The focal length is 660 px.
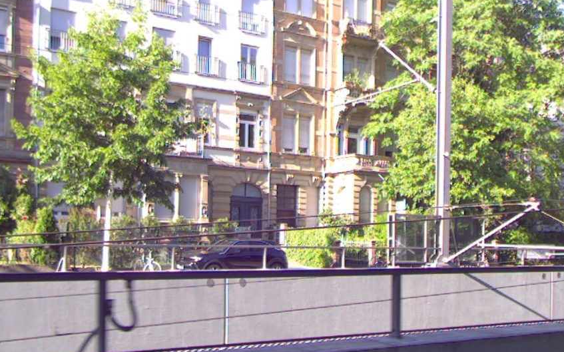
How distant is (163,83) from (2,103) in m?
12.2

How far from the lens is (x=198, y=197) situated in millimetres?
30973

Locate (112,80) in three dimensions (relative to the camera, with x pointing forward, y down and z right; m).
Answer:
(20.12, -2.80, -5.21)

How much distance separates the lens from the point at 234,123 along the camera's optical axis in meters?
34.6

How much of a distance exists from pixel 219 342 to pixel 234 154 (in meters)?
22.5

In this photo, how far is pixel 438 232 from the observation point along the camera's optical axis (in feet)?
51.6

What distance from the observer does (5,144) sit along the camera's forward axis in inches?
1102

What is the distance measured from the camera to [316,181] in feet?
123

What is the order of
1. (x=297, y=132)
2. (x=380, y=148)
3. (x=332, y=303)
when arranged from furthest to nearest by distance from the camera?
(x=380, y=148) → (x=297, y=132) → (x=332, y=303)

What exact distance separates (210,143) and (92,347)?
75.8 ft

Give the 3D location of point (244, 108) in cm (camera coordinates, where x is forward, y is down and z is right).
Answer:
(3518, -340, -208)

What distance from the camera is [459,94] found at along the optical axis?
28.5m

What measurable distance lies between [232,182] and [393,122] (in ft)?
28.7

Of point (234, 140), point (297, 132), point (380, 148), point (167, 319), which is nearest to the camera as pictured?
point (167, 319)

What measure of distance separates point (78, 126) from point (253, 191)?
51.1 feet

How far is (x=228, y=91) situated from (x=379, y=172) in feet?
31.2

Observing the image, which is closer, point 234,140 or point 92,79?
point 92,79

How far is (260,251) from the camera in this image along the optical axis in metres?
13.0

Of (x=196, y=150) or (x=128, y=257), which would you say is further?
(x=196, y=150)

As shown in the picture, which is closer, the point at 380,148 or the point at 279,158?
the point at 279,158

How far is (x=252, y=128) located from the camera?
35374 mm

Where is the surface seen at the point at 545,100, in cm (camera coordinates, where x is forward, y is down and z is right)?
(3217, -336, 1240)

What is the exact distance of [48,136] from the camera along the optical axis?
61.3 feet
